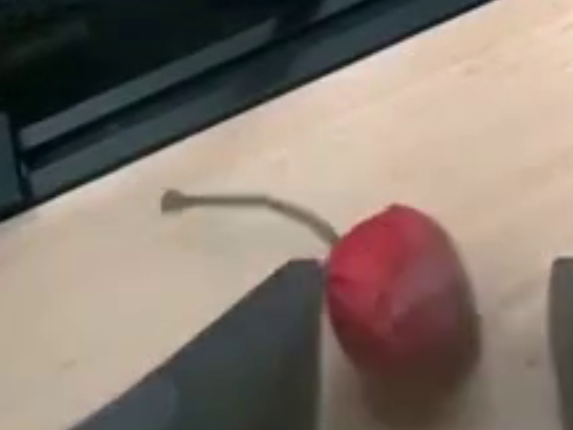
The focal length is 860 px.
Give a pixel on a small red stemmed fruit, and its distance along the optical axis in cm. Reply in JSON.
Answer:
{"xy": [400, 294], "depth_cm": 10.4}

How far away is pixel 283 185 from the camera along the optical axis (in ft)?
0.460

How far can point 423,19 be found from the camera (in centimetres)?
15.5

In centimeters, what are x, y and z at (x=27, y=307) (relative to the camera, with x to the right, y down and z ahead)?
(-4.0, 1.4, 14.0)

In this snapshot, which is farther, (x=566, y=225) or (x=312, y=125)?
(x=312, y=125)

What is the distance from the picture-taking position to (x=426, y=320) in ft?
0.346

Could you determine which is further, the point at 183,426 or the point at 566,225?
the point at 566,225

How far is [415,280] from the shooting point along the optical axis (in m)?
0.106

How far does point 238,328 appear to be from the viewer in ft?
0.281

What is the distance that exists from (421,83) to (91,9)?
2.25 inches

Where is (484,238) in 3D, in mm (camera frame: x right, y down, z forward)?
(29, 3, 123)

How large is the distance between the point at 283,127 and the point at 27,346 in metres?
0.053

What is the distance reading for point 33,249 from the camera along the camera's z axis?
0.483ft

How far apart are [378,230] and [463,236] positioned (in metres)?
0.020

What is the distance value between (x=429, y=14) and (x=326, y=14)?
20 mm

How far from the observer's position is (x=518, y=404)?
10.8 cm

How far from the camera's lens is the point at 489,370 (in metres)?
0.111

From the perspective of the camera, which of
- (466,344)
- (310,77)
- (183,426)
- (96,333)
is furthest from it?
(310,77)
